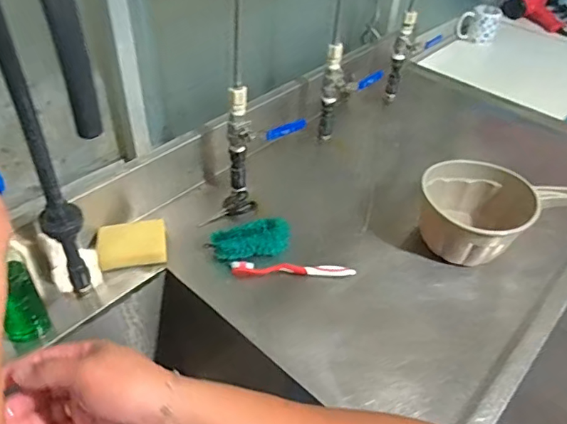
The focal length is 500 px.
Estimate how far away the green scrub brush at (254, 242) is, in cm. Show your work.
Opposite edges: (207, 245), (290, 231)
True span across the view ≈ 13.4 cm
Span in pixels = √((290 − 207)² + (245 − 231)²) = 84 px
Distance from the camera = focal length × true span ÷ span in pixels = 500 × 13.4 ÷ 84 = 79.8 cm
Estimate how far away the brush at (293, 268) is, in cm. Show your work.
Opposite edges: (231, 268), (355, 269)
True span across the view ≈ 19.1 cm
Span in pixels = √((355 − 231)² + (269 − 268)²) = 124 px
Distance from the camera = focal length × true span ÷ span in pixels = 500 × 19.1 ÷ 124 = 77.0 cm
